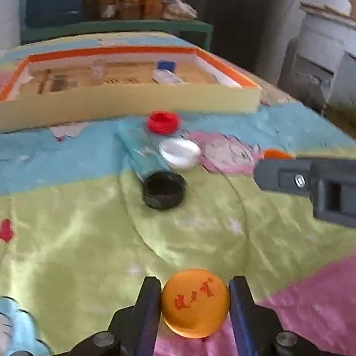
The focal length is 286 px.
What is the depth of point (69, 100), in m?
0.241
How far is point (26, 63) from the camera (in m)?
0.349
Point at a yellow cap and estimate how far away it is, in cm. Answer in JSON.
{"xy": [195, 309], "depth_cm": 11.0}
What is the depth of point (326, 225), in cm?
19.4
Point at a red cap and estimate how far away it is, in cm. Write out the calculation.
Location: (162, 122)
Edge pixels: (146, 123), (180, 123)
Span in the image = 180 - 146 = 34 px
Physical span ~ 3.2 cm
Distance from the camera = focal length * physical span / span in the image = 286 * 3.2 / 34 = 26.9 cm
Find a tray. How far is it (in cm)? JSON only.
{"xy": [125, 112], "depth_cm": 27.2}
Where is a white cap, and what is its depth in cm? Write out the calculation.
Location: (179, 152)
Edge pixels: (158, 146), (198, 160)
Span in the image = sqrt((198 - 158)**2 + (160 - 146)**2) = 42 px
Physical span ~ 3.4 cm
Distance from the camera = focal length * physical span / span in the image = 286 * 3.4 / 42 = 23.2 cm
